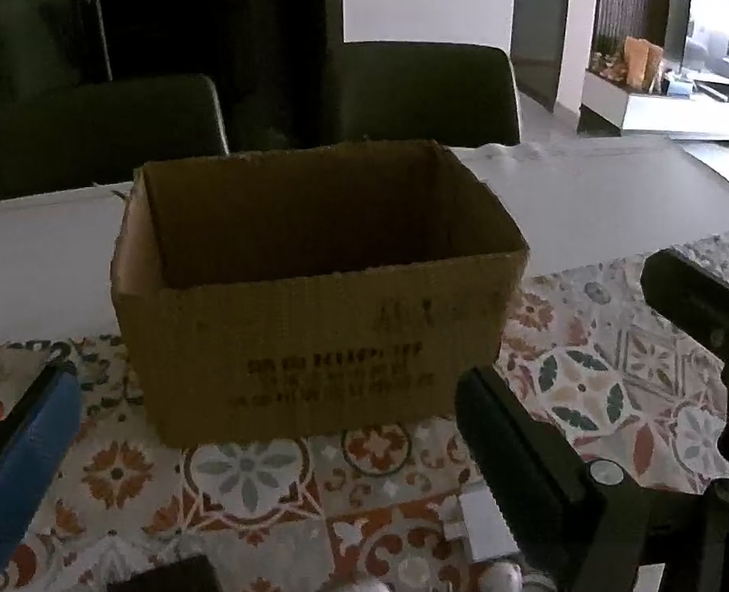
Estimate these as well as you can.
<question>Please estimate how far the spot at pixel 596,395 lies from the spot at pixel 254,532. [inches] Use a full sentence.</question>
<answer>The real-world distance between the spot at pixel 596,395 and the spot at pixel 254,532 is approximately 11.3 inches.</answer>
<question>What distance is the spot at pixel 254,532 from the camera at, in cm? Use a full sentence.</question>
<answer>From the lens, the spot at pixel 254,532 is about 28.5 centimetres away.</answer>
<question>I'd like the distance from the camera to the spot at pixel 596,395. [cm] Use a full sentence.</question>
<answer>Measured from the camera, the spot at pixel 596,395 is 38.2 centimetres away.</answer>
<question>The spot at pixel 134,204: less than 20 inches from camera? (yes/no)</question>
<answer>Yes</answer>
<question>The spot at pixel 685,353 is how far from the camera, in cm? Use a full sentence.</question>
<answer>The spot at pixel 685,353 appears at a camera distance of 41.7 centimetres.</answer>
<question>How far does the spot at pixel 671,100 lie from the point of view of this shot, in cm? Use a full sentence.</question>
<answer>The spot at pixel 671,100 has a depth from the camera of 226.3 centimetres.</answer>
